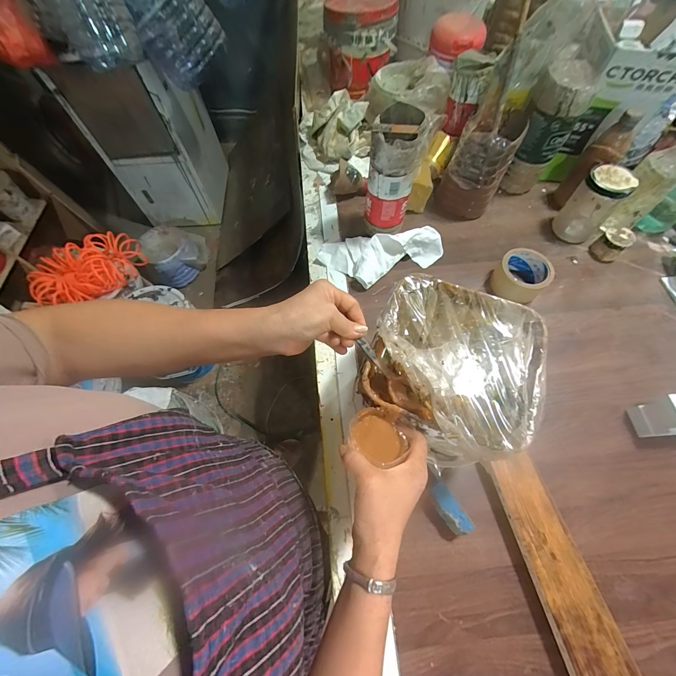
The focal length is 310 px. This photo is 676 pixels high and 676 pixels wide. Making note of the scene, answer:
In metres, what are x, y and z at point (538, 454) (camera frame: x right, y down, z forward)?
(0.323, 0.188, 0.496)

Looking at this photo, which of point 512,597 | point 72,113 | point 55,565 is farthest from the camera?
point 72,113

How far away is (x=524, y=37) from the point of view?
0.558 metres

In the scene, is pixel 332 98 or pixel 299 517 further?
pixel 332 98

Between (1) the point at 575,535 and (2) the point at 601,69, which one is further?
(2) the point at 601,69

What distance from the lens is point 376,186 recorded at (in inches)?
22.50

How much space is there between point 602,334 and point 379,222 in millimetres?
486

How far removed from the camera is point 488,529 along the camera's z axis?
0.452 m

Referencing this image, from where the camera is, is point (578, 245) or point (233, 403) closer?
point (578, 245)

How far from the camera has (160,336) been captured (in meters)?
0.310

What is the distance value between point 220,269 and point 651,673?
191.9 cm

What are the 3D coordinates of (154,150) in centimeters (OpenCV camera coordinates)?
(-89.1, -90.8, 149.3)

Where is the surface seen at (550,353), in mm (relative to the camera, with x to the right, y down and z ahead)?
(393, 29, 568)

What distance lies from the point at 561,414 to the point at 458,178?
50.3cm

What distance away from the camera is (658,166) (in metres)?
0.579

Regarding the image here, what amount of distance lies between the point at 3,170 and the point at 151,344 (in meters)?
1.864

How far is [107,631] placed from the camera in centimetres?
15.8

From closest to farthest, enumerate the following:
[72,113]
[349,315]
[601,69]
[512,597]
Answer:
[349,315] < [512,597] < [601,69] < [72,113]

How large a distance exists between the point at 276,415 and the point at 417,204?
110.8cm

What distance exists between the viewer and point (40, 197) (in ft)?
4.898

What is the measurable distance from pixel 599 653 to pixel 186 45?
1597 millimetres

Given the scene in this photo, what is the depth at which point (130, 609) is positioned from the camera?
17.0 centimetres

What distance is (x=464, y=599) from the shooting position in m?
0.417
